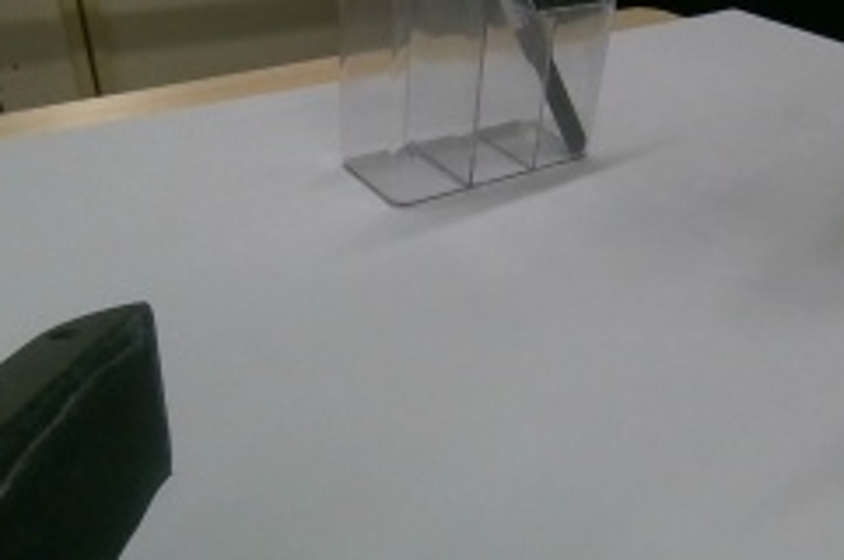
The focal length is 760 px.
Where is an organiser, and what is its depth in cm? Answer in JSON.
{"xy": [471, 29], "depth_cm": 33.0}
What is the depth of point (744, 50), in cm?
60.5
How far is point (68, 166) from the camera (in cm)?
37.5
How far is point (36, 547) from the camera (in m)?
0.066
